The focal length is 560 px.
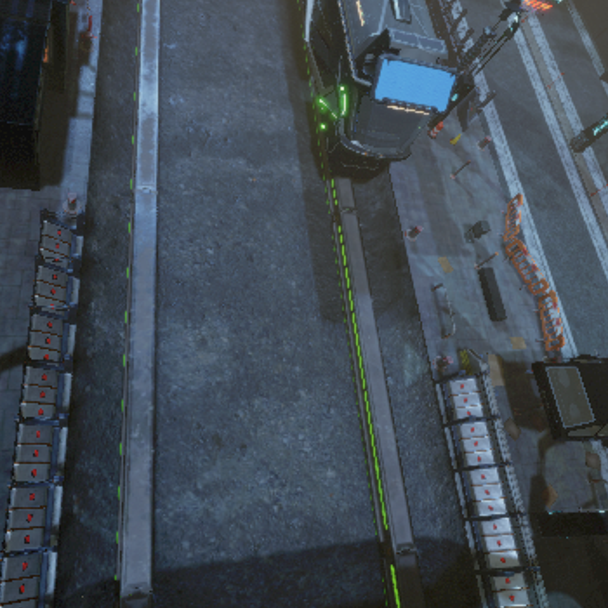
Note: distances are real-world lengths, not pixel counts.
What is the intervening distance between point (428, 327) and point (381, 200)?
4.86 m

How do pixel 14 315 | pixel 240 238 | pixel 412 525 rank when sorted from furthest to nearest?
pixel 240 238, pixel 412 525, pixel 14 315

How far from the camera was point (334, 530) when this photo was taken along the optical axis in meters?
15.6

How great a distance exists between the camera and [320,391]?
16759 millimetres

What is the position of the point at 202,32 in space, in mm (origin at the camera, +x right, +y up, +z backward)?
(-3879, 10451, -19955)

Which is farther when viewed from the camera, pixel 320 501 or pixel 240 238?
pixel 240 238

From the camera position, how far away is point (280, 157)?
757 inches

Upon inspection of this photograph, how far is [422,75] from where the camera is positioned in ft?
49.5

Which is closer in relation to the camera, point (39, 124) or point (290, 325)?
point (39, 124)

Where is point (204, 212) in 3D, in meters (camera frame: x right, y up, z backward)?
(-3.16, 2.98, -17.33)

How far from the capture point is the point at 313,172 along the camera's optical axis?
19.5 meters

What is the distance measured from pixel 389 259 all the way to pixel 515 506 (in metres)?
7.93

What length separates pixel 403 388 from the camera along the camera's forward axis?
1744cm

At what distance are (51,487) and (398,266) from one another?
11668mm

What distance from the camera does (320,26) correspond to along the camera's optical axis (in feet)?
60.2

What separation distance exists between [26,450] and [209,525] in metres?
4.84

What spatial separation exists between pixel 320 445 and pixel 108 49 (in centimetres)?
1421

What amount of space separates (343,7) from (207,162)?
6629mm

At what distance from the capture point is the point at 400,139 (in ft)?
57.1

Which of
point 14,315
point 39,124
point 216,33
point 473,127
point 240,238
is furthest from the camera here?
point 473,127

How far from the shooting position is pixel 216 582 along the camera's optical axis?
14.1 meters

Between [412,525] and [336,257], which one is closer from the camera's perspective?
[412,525]

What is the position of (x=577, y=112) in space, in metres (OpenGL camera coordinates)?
(12.89, 9.14, -25.24)
